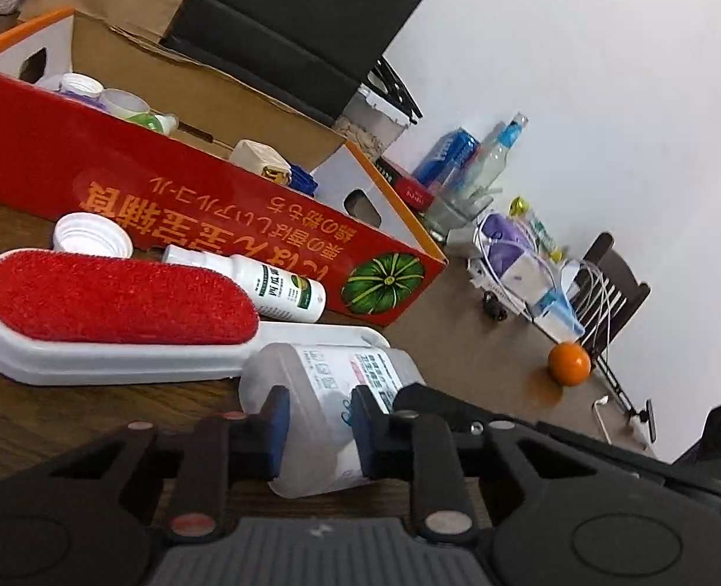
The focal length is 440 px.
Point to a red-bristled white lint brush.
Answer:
(114, 321)

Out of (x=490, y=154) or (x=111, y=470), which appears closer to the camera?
(x=111, y=470)

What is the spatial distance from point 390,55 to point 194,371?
646 millimetres

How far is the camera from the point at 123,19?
1.337 ft

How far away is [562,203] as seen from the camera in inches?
38.89

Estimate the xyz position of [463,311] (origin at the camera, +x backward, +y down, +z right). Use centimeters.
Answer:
(-51.0, 2.1, 12.2)

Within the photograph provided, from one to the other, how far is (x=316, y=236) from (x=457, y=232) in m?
0.459

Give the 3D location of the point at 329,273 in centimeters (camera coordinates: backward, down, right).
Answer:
(-28.1, -1.2, -2.0)

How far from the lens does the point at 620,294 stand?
117.1cm

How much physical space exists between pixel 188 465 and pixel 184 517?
0.018 metres

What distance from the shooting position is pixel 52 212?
0.601 ft

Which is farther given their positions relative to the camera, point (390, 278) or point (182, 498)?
point (390, 278)

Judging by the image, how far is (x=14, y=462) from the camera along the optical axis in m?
0.103

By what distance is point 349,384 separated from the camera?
0.547 feet

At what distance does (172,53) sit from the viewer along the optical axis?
0.337 m

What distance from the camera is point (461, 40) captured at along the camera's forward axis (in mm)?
654

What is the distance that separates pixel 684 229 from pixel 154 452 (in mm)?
1738

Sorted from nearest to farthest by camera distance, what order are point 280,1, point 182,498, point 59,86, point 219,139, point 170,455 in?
point 182,498 → point 170,455 → point 59,86 → point 219,139 → point 280,1
